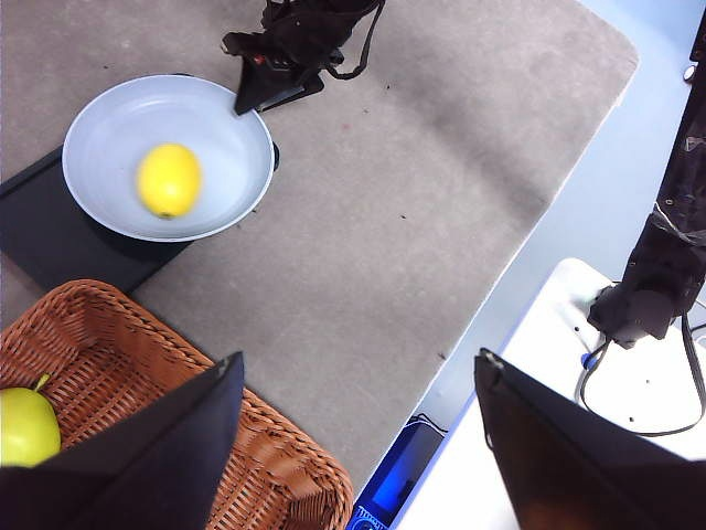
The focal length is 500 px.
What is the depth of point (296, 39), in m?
0.48
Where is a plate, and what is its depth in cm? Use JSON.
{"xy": [222, 133], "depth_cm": 56.6}
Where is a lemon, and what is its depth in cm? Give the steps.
Location: (169, 180)
Edges: (169, 144), (169, 218)
Apparent size = 218 - 144 = 74 px
Physical size ≈ 7.5 cm
Distance = focal length * physical size / apparent size = 500 * 7.5 / 74 = 50.7 cm
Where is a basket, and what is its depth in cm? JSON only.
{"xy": [131, 364], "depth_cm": 44.3}
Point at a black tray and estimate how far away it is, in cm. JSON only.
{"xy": [44, 226], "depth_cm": 48.4}
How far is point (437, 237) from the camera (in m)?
0.58
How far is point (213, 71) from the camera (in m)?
0.60
